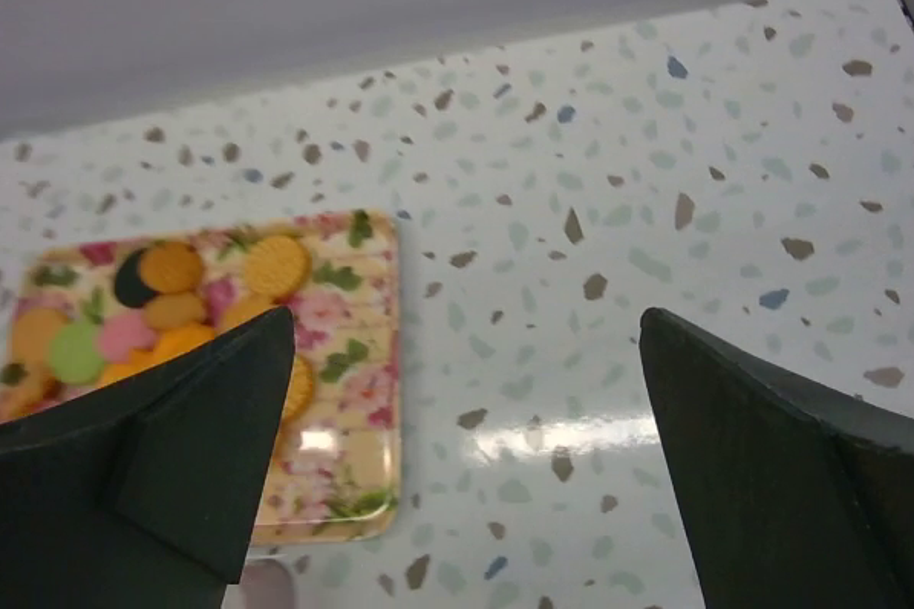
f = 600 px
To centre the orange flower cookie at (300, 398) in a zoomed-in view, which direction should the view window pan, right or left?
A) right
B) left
B) left
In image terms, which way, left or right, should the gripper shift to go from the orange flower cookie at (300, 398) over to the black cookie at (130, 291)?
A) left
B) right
A) left
